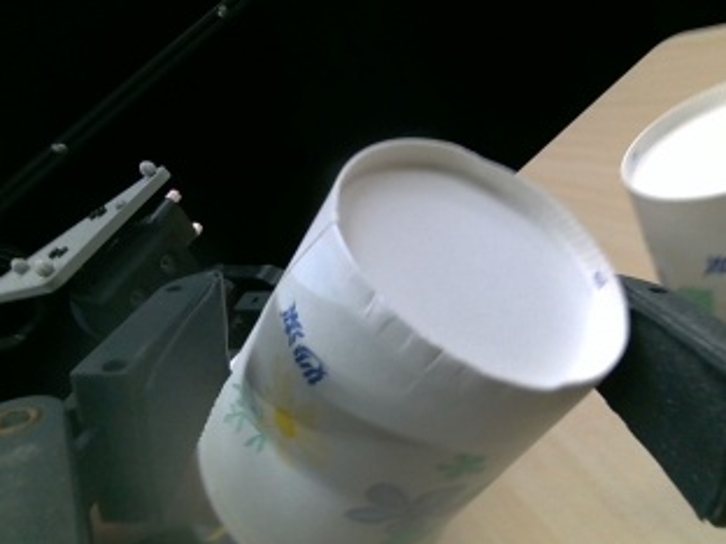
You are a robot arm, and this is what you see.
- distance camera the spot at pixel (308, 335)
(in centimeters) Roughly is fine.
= 9
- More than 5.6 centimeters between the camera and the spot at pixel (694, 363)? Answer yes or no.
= yes
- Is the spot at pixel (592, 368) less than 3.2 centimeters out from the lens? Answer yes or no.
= no
